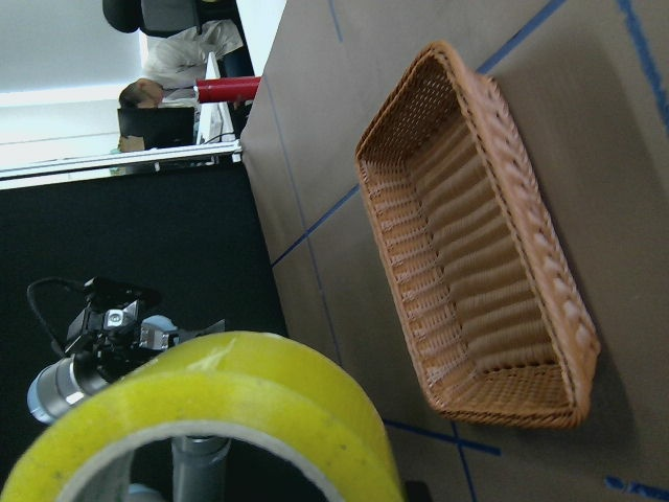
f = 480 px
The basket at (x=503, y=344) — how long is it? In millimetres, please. 341
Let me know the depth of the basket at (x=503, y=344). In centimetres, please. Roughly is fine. 51
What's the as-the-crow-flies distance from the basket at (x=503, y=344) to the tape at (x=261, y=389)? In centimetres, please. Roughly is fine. 46
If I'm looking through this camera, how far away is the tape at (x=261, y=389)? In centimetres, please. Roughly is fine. 10
